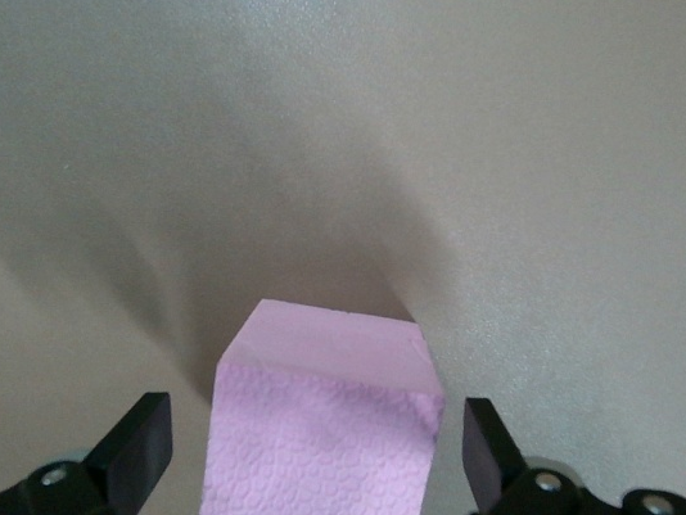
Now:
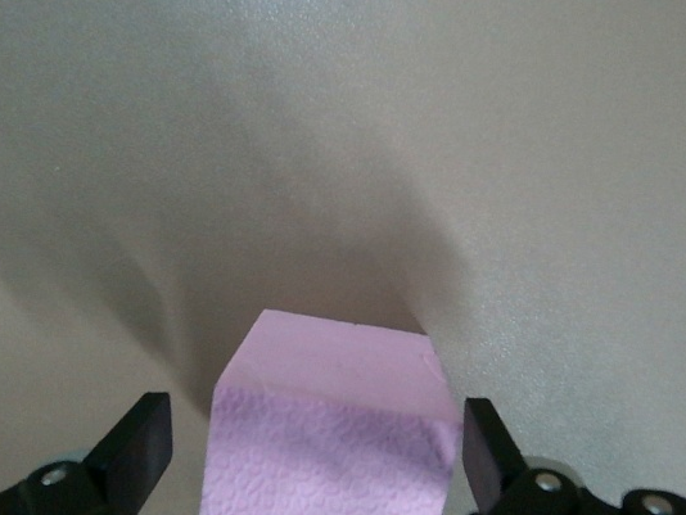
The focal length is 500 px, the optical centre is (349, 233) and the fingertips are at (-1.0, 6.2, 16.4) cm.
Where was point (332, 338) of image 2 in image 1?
[325, 324]
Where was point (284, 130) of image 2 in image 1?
[280, 129]
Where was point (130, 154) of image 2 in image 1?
[135, 153]
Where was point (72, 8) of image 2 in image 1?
[81, 16]
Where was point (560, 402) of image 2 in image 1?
[542, 386]
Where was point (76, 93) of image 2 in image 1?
[84, 95]
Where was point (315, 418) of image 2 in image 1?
[310, 392]
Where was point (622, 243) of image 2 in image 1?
[599, 234]
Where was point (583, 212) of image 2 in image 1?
[563, 206]
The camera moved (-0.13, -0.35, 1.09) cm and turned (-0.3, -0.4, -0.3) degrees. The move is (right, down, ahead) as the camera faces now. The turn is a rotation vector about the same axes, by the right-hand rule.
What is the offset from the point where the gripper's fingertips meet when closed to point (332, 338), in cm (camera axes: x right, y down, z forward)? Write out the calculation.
In image 1: (325, 324)
Lens distortion: small
Corrected for the turn = (325, 324) rotated by (0.3, 0.4, 0.3) degrees = (328, 321)
Disparity in y = 321 - 338 = -17 px
Pixels from centre = 321 - 233 = 88 px
Depth = (focal length * move down - pixels from centre * move ahead) / disparity = (500 * (-0.35) - 88 * 1.09) / (-17) = (-175 - 95.92) / (-17) = -270.92 / (-17) = 15.9 cm
Right of the camera = (x - centre x) * depth / focal length = (332 - 349) * 15.9 / 500 = -0.5 cm
Down from the camera = (y - centre y) * depth / focal length = (338 - 233) * 15.9 / 500 = 3.3 cm
Offset = (right, down, depth) - fingertips = (-0.5, 3.3, 15.9) - (-1.0, 6.2, 16.4) = (0.5, -2.9, -0.5) cm
Between the fingers? no
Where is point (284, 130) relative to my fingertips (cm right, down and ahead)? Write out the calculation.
In image 1: (280, 129)
Lens distortion: small
Corrected for the turn = (280, 129) rotated by (0.3, 0.4, 0.3) degrees = (284, 126)
Disparity in y = 126 - 130 = -4 px, too small to triangulate
Depth by eye: about 16.9 cm
Right of the camera = (x - centre x) * depth / focal length = (284 - 349) * 16.9 / 500 = -2.2 cm
Down from the camera = (y - centre y) * depth / focal length = (130 - 233) * 16.9 / 500 = -3.5 cm
Offset = (right, down, depth) - fingertips = (-2.2, -3.5, 16.9) - (-1.0, 6.2, 16.4) = (-1.2, -9.7, 0.5) cm
Between the fingers? no
